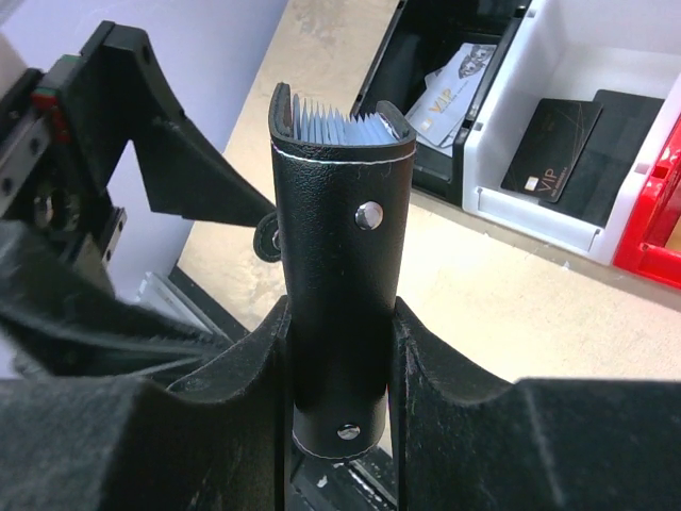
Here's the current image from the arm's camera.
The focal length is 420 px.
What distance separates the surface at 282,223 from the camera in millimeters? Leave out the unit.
99
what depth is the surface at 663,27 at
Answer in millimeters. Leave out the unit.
301
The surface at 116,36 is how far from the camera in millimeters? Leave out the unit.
173
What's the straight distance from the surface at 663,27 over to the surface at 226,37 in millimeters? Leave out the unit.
507
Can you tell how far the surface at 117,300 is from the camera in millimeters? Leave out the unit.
144
